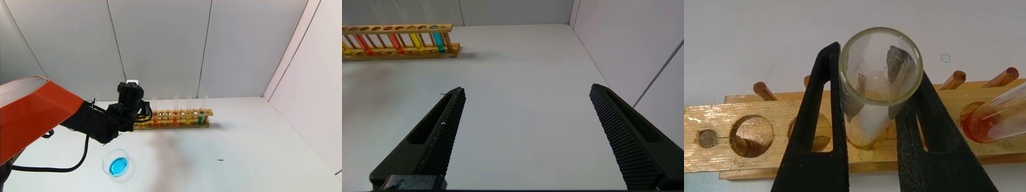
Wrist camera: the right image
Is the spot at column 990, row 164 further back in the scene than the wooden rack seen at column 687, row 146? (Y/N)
Y
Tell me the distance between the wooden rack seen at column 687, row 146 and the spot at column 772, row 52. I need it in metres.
Straight line: 0.134 metres.
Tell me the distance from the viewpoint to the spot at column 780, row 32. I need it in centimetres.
Roughly 28.6 centimetres.
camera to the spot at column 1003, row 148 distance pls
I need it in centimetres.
Its depth is about 16.9 centimetres.
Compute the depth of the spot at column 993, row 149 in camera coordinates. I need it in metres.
Approximately 0.168 metres.
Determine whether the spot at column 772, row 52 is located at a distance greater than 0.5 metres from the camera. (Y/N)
N
